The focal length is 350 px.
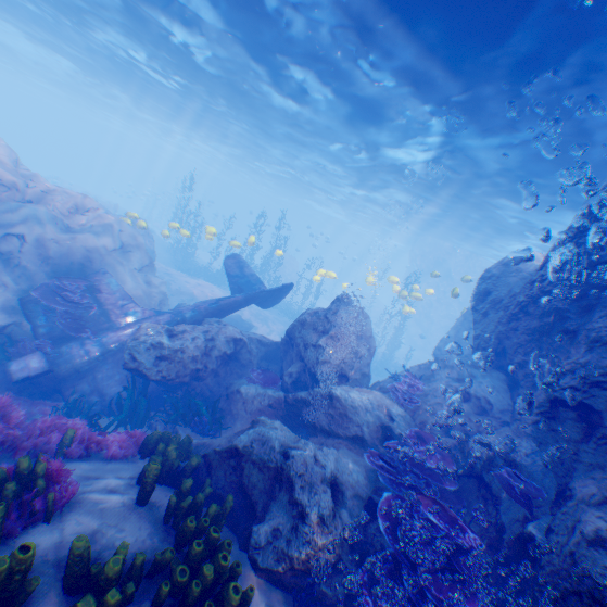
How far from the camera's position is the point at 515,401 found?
828cm

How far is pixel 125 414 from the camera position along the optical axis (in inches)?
361

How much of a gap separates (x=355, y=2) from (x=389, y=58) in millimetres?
2253

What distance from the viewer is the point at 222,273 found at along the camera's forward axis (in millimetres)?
30101

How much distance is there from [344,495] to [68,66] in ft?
139

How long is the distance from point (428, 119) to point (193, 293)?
16343mm

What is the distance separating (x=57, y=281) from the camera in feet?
35.6

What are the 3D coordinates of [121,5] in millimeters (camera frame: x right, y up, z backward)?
(-8266, 13502, -15683)

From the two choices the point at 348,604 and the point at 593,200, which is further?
the point at 593,200

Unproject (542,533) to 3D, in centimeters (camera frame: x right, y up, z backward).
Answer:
(327, -314, -475)

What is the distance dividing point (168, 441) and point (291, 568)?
10.4 feet

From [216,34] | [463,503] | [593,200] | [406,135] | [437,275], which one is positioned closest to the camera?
[463,503]

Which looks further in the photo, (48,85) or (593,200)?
(48,85)

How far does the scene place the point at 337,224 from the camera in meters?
69.6

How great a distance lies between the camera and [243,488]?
5.90 metres

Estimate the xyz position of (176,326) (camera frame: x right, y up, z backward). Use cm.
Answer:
(-393, -70, -1084)

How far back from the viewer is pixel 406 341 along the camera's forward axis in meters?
41.1

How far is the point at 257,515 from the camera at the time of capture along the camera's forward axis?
547cm

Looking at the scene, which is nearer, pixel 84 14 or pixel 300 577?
pixel 300 577

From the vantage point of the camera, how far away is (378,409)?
793 centimetres

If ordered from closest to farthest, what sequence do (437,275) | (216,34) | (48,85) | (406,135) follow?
(216,34) < (406,135) < (437,275) < (48,85)

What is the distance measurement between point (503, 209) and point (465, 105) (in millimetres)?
10901

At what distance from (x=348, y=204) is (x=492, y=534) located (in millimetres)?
39845
